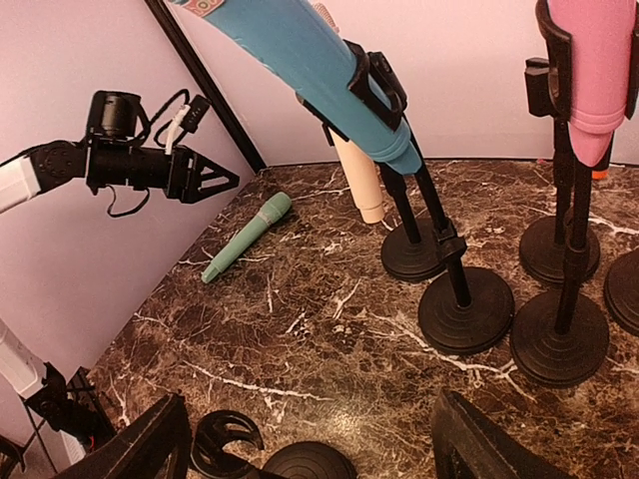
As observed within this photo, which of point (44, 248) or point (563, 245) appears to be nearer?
point (563, 245)

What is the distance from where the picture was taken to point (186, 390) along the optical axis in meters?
0.464

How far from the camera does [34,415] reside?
1.823ft

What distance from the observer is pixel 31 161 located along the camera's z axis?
31.6 cm

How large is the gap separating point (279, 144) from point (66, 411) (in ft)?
2.550

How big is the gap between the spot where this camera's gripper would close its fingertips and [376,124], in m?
0.136

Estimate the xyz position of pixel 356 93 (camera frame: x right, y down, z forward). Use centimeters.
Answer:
(2.1, -6.6, 14.4)

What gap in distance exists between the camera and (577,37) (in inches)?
2.88

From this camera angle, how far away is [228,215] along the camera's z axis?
817 millimetres

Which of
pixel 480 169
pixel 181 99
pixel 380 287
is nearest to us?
pixel 380 287

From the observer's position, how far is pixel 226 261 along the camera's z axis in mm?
638

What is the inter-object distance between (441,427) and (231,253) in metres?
0.587

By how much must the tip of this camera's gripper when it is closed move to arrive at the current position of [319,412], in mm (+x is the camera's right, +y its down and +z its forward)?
(9, 143, 262)

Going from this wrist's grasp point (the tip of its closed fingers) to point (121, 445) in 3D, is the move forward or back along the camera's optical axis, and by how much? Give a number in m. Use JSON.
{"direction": "back", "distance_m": 0.033}

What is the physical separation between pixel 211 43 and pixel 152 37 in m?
0.159

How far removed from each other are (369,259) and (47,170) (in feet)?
1.508

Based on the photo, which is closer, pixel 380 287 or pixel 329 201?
pixel 380 287

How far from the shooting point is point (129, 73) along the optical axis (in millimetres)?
665

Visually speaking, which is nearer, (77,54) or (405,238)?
(405,238)

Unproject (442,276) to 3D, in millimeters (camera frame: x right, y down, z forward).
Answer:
(163, 45, 399)

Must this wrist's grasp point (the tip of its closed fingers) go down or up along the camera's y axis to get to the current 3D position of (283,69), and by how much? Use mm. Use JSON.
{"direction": "up", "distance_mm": 123}

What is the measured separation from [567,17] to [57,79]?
830 millimetres

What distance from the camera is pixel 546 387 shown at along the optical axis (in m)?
0.256

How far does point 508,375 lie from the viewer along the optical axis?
287 millimetres

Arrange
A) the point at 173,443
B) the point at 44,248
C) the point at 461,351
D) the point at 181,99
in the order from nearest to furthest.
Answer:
the point at 173,443 → the point at 461,351 → the point at 44,248 → the point at 181,99

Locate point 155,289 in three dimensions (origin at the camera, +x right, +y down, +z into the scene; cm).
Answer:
(-35.6, 11.3, 72.7)

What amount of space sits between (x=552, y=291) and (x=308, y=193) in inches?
20.27
